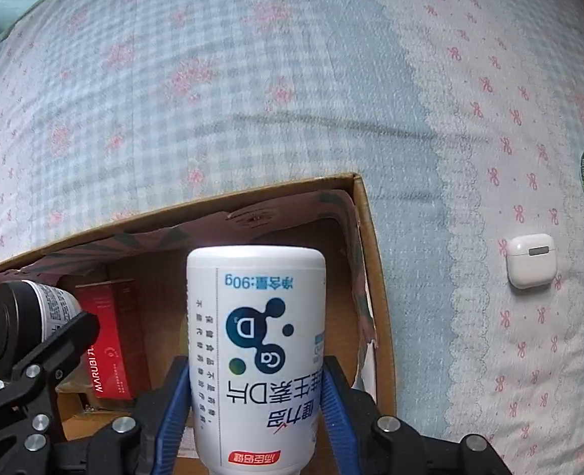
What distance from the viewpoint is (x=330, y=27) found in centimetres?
24.0

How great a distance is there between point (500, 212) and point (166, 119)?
11.95 inches

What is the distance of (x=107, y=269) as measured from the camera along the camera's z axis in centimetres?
24.8

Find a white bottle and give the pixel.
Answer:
(254,345)

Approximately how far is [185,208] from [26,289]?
0.092 meters

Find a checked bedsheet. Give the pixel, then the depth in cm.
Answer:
[202,94], 24.9 cm

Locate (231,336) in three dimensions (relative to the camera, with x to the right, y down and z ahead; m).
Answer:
(-0.016, 0.027, 0.081)

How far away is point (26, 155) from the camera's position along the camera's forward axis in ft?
0.903

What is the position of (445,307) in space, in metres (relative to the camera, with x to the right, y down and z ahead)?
(0.127, 0.052, 0.225)

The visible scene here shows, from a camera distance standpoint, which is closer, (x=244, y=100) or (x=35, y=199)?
(x=244, y=100)

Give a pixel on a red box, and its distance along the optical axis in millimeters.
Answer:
(112,340), 210 millimeters

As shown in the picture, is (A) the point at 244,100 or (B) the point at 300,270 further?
(A) the point at 244,100

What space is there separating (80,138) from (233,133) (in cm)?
17.6

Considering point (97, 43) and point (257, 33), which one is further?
point (97, 43)

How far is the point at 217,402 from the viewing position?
0.081m

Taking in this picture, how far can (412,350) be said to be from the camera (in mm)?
225

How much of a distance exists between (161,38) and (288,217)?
25.0cm

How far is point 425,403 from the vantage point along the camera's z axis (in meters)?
0.219

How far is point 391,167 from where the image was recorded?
232mm

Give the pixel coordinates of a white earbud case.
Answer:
(530, 261)

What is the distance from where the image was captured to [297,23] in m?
0.244
